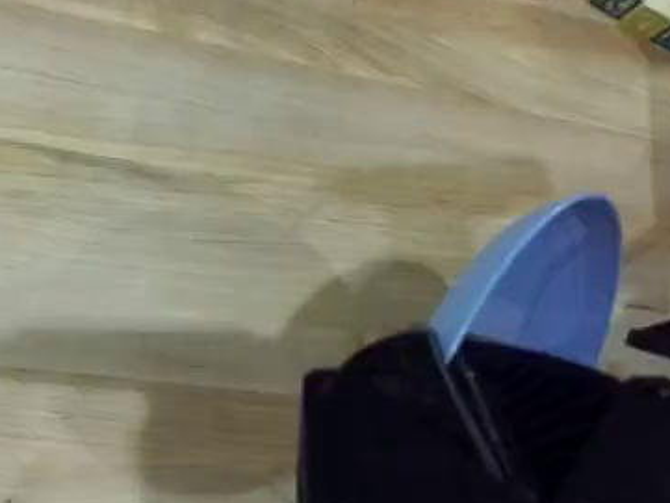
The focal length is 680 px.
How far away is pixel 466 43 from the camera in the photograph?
0.533 meters

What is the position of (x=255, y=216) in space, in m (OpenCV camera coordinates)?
(-0.054, -0.023, 0.451)

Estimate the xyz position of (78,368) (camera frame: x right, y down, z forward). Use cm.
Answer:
(-15.5, 7.1, 39.6)

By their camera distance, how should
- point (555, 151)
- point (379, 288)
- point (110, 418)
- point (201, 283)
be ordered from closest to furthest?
point (110, 418) → point (201, 283) → point (379, 288) → point (555, 151)

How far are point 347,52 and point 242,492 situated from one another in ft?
1.029

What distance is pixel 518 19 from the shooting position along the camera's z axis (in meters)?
0.553

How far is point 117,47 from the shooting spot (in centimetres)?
44.6

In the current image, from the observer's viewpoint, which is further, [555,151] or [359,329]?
[555,151]

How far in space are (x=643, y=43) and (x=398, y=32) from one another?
21.9cm

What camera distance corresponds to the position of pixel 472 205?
0.504 m

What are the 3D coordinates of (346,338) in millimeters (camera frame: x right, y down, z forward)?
(7, 59, 452)

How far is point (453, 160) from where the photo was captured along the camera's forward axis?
1.664 feet

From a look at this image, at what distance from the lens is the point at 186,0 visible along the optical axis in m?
0.469

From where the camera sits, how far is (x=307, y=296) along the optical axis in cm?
45.0

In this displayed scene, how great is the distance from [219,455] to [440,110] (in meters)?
0.293

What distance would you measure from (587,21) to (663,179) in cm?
14.1

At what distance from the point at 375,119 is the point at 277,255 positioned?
0.414 ft

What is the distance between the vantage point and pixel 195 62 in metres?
0.461

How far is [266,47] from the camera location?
0.480 m

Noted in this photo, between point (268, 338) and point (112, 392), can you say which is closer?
point (112, 392)

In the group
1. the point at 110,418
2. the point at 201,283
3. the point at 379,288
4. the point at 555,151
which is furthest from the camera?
the point at 555,151

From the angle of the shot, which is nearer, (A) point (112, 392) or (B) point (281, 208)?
(A) point (112, 392)

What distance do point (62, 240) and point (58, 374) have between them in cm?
8.2
